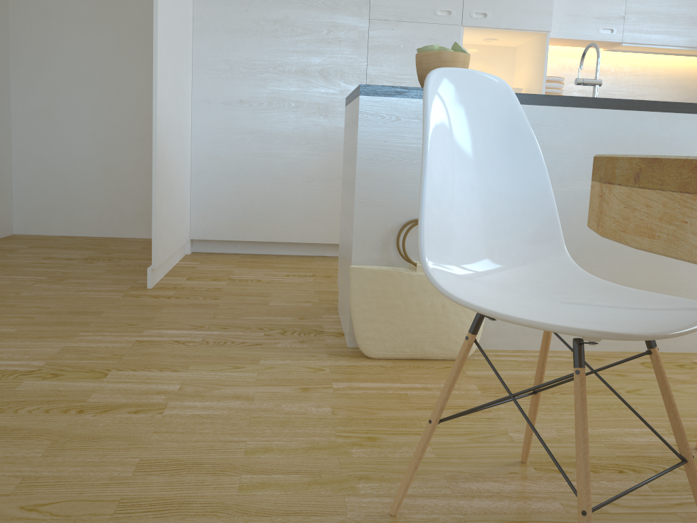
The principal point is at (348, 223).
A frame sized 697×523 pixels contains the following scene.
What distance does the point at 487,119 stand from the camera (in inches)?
50.8

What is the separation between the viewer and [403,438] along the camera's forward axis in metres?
1.53

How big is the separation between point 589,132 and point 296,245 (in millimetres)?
2284

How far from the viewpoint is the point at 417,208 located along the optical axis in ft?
7.13

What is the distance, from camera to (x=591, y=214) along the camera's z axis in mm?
539

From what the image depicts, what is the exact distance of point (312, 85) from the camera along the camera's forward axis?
3.85m

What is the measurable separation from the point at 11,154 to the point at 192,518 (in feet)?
12.9

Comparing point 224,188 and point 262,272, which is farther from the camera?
point 224,188

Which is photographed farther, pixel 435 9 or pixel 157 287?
pixel 435 9

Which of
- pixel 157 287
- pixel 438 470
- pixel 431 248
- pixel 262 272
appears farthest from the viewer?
pixel 262 272

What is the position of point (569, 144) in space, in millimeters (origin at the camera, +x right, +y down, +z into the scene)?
(805, -287, 2195)

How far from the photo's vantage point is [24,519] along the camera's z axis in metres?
1.14

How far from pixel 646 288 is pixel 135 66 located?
142 inches

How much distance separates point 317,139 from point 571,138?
1.99m

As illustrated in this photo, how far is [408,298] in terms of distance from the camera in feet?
6.76

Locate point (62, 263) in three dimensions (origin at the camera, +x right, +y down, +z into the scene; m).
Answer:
(-1.64, 0.23, 3.46)

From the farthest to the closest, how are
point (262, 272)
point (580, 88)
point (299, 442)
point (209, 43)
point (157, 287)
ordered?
1. point (580, 88)
2. point (209, 43)
3. point (262, 272)
4. point (157, 287)
5. point (299, 442)

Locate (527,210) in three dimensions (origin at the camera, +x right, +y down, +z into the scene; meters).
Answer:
(0.39, -0.03, 1.31)

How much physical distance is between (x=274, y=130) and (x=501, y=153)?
2722mm

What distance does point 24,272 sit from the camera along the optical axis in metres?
3.19

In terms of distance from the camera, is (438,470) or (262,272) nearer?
(438,470)

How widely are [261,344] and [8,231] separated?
300 cm

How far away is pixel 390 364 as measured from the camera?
2056mm
